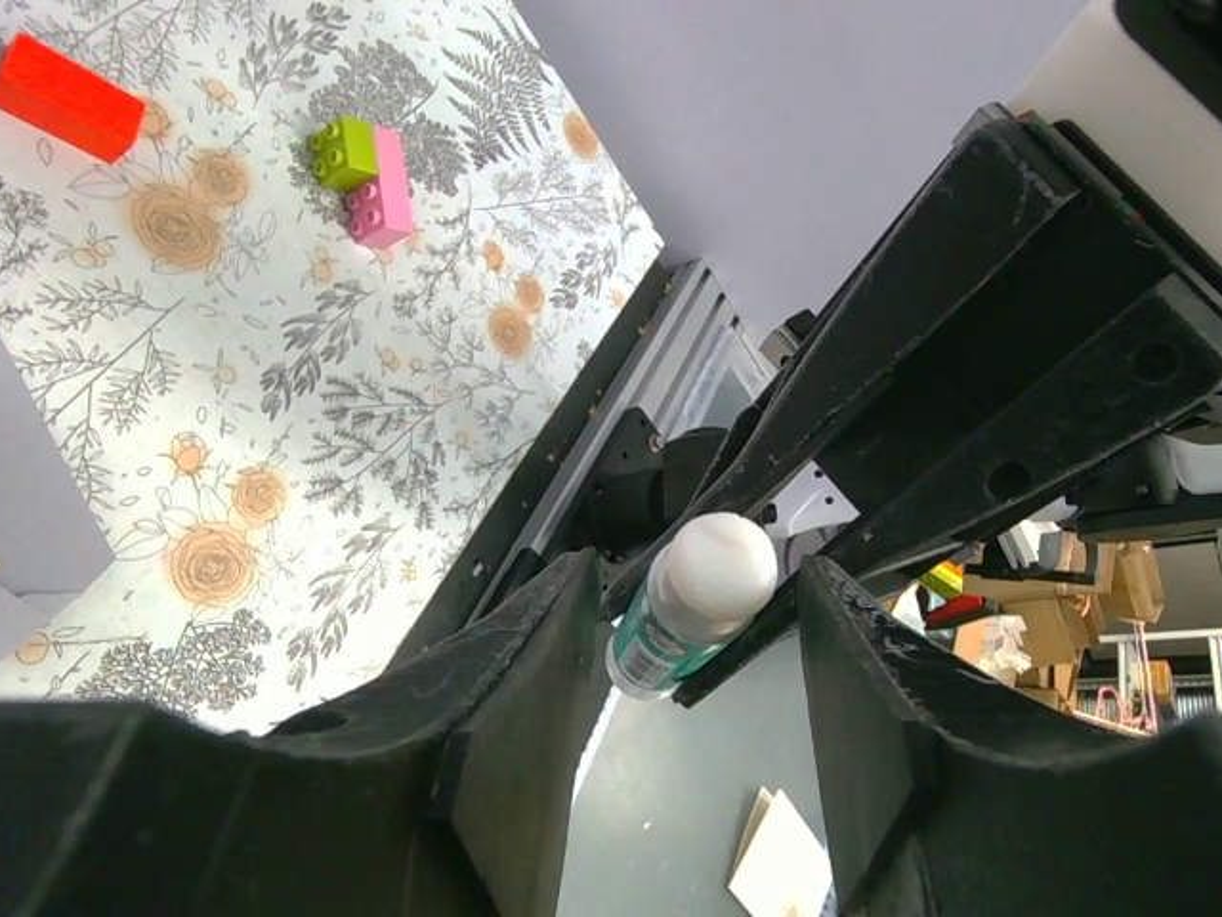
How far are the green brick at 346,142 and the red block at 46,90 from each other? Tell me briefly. About 14.2 cm.
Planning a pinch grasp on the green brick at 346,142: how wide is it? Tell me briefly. 3.7 cm, roughly.
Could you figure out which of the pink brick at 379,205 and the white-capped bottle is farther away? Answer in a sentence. The pink brick is further.
